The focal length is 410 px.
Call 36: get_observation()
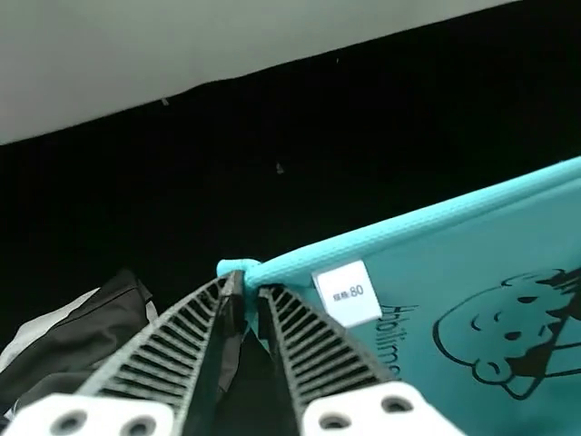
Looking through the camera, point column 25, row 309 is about 41.0 cm away.
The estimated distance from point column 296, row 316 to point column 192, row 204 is 32.0 cm.
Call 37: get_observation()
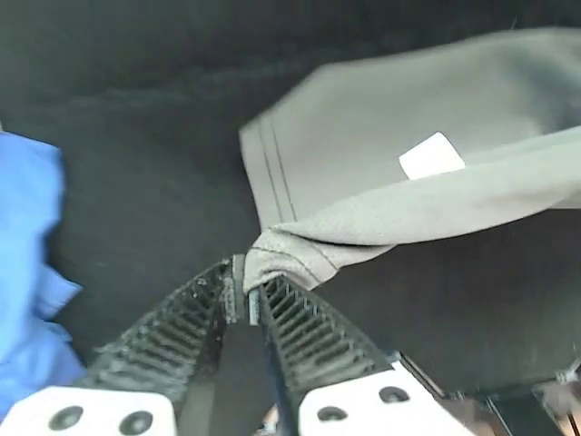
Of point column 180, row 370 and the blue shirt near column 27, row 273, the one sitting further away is the blue shirt near column 27, row 273.
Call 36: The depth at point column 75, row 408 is 7.2 cm.
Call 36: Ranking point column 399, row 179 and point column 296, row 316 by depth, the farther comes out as point column 399, row 179.
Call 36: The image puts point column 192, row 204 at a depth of 41.3 cm.
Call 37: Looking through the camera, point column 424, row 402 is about 7.6 cm away.
